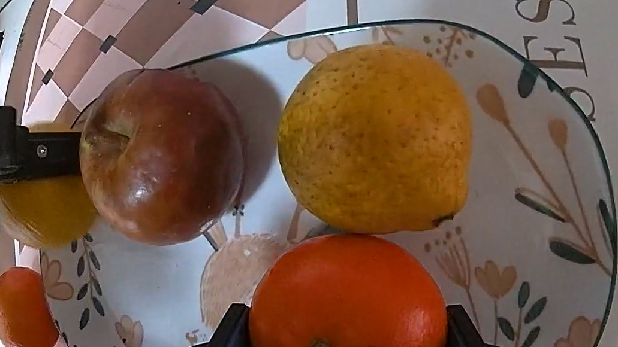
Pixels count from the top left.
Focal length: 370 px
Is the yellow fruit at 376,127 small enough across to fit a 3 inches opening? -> yep
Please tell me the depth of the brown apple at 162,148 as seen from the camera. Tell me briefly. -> That's 4.0 inches.
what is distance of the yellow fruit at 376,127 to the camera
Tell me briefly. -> About 3.4 inches from the camera.
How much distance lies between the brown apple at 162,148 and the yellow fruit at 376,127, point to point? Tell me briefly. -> Straight line: 2.5 inches.
